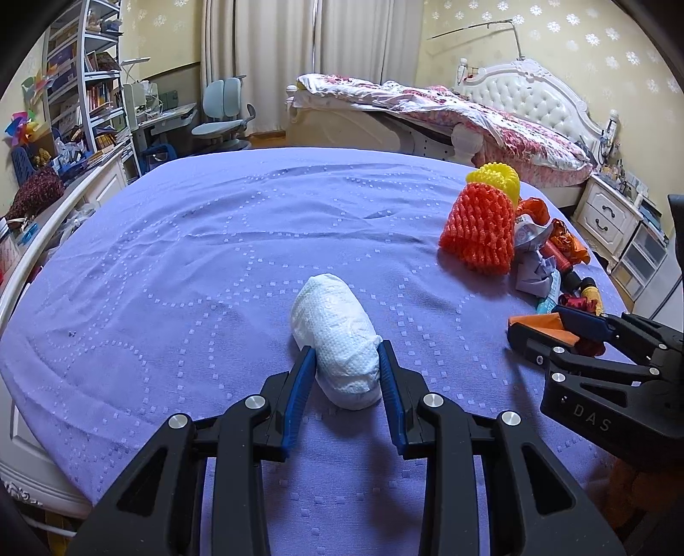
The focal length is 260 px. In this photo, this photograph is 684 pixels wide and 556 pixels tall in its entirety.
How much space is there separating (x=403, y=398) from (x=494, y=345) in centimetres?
10.8

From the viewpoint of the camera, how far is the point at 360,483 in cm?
9.6

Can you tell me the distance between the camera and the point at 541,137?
0.956m

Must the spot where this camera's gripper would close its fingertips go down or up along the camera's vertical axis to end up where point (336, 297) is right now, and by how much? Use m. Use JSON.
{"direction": "up", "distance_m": 0.030}

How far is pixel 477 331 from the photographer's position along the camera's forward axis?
15.8cm

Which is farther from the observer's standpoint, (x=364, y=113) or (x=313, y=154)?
(x=364, y=113)

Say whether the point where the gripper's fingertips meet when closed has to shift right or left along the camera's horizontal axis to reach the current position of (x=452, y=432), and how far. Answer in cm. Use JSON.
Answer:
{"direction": "right", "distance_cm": 3.1}

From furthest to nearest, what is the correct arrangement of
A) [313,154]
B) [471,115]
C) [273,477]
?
[471,115] > [313,154] > [273,477]

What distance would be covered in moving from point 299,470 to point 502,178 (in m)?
0.279

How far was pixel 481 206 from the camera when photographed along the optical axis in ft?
0.582

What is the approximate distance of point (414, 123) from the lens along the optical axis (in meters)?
0.694

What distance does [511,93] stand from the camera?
5.280ft

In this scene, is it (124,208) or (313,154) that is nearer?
(124,208)

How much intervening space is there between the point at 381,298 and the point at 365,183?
18.4 centimetres

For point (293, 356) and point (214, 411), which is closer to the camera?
point (214, 411)

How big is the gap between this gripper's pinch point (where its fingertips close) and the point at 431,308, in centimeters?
7.6

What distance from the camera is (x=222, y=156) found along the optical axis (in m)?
0.394

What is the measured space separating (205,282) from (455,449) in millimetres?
185

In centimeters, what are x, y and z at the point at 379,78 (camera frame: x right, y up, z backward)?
(42.3, 243.7, -230.2)

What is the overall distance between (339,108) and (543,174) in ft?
3.376

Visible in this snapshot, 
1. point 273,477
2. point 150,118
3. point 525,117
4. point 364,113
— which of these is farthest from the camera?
point 525,117

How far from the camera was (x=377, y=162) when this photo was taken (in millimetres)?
357

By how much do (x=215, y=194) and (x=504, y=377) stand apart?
0.336 meters

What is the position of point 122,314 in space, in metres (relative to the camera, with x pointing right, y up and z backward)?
(-0.171, -0.020, -0.149)

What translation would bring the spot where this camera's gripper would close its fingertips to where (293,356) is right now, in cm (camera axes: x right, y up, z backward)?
(-2.8, -0.3, -1.1)

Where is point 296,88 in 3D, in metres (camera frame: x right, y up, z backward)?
(-0.358, 1.516, -1.538)

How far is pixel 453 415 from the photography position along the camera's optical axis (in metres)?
0.068
